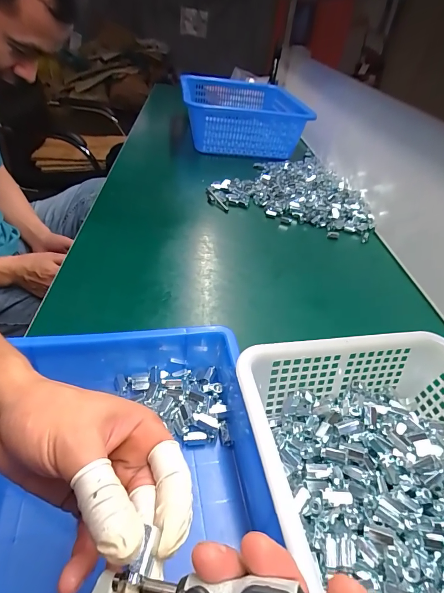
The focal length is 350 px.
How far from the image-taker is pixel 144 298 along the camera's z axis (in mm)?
495

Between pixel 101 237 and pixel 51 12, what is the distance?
0.324 meters

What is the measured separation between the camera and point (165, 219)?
0.676 meters

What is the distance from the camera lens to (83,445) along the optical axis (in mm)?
169

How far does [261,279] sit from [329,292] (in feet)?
0.366

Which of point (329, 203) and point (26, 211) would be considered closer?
point (329, 203)

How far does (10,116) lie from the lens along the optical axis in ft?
4.381

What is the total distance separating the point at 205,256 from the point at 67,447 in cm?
44.3

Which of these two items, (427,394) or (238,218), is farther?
(238,218)

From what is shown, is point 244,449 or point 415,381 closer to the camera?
point 244,449

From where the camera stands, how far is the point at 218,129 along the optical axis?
3.085ft

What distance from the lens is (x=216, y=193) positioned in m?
0.768

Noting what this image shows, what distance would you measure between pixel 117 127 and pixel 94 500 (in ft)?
6.416

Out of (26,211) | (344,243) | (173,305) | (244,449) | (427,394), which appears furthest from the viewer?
(26,211)

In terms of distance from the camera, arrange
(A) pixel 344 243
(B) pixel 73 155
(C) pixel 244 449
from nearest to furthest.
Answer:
(C) pixel 244 449 < (A) pixel 344 243 < (B) pixel 73 155

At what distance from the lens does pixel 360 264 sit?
619 mm

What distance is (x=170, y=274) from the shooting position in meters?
0.538

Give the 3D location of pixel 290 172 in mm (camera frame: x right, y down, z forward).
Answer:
(168, -302, 850)

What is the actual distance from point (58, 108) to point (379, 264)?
1879mm

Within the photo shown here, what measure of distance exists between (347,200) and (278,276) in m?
0.309

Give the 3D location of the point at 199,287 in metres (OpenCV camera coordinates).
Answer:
(-0.034, -0.013, 0.522)

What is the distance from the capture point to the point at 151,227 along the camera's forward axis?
647 millimetres

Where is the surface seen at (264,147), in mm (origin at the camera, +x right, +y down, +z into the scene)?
(120, -420, 981)
